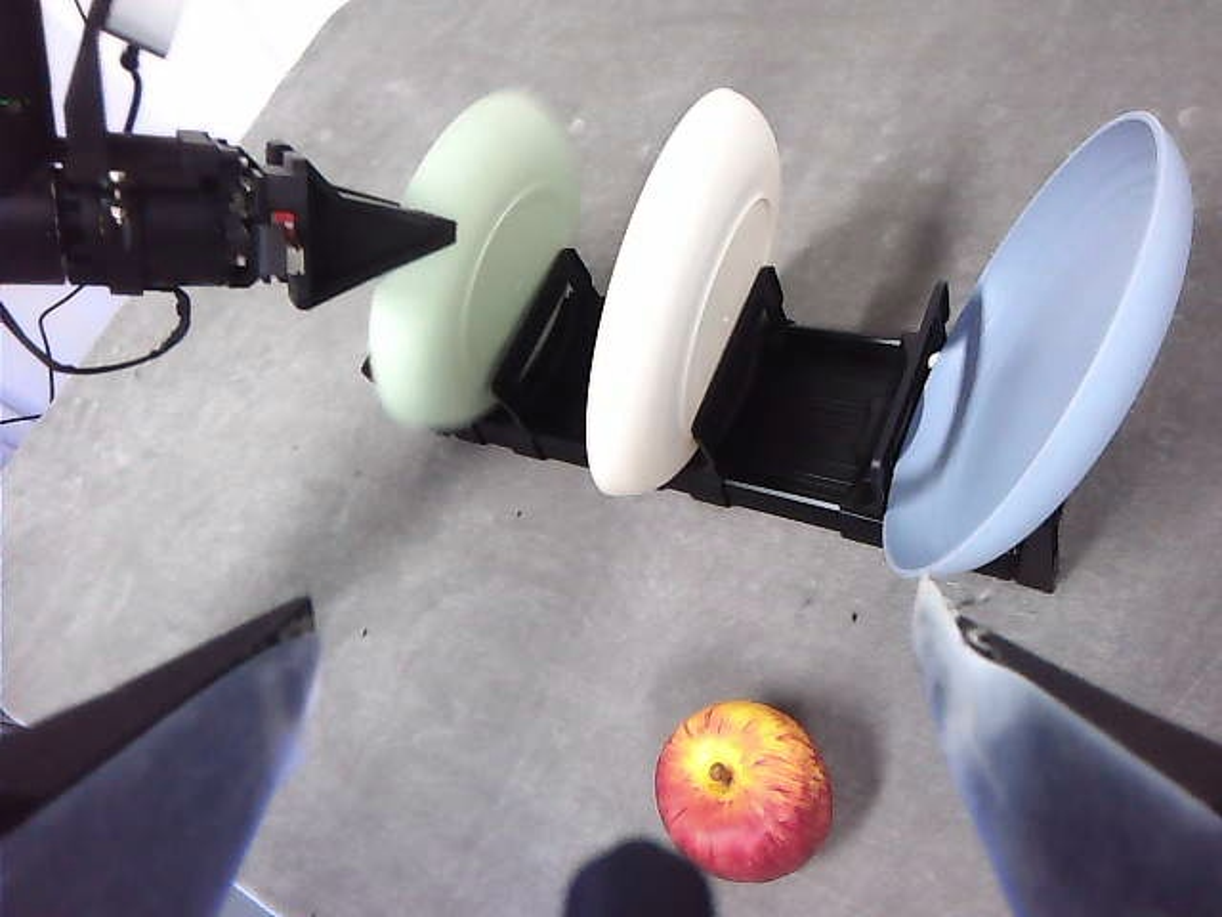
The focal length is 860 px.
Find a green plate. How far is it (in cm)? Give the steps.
Position in the image: (499, 172)
Endpoints: (391, 413), (543, 109)
Size in pixels = sqrt((543 - 391)^2 + (413 - 109)^2) = 340 px
Actual size: about 18.3 cm
Distance = focal length * actual size / size in pixels = 860 * 18.3 / 340 = 46.3 cm
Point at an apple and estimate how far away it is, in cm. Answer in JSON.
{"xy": [728, 820], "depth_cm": 8.2}
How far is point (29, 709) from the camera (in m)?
0.631
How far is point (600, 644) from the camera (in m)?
0.473
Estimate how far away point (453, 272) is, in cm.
42.1
